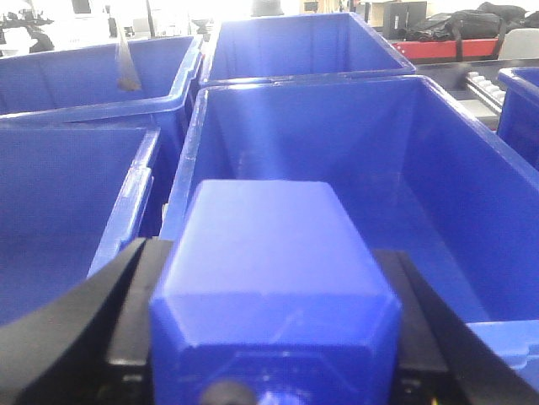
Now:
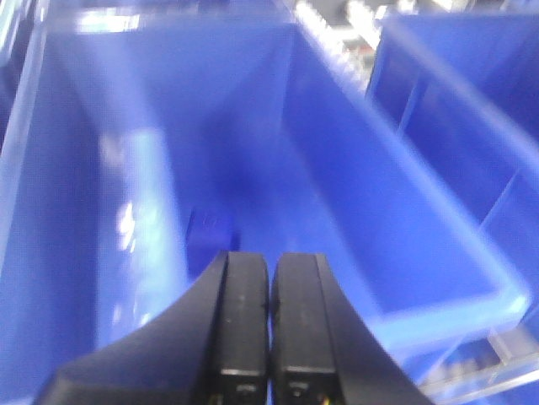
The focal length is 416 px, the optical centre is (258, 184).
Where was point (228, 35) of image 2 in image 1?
[355, 92]
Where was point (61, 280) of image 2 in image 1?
hidden
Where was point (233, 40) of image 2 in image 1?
[359, 97]
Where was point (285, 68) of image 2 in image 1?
[408, 122]
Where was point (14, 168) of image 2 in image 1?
[189, 180]
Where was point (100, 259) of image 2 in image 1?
hidden
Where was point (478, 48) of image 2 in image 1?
out of view
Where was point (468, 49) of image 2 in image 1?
out of view
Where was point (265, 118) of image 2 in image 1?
[387, 169]
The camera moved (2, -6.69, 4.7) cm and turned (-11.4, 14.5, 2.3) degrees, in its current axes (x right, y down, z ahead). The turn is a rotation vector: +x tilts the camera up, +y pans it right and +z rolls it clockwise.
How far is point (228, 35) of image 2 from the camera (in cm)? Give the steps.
Match in image 1: (355, 92)
Lens distortion: small
Without the rotation = (355, 92) rotated by (11.4, -14.5, -2.3) degrees = (245, 1)
Parallax in y = 1 − 35 = -34 px
Pixels from centre = 1 − 184 = -183 px
Depth = (focal length × move down − pixels from centre × move ahead) / parallax = (416 × (-6.69) − (-183) × 4.7) / (-34) = (-2783.04 − (-860.1)) / (-34) = -1922.94 / (-34) = 56.6 cm
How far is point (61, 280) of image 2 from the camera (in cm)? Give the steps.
Match in image 1: hidden, so can't triangulate
Estimated depth ≈ 38.2 cm
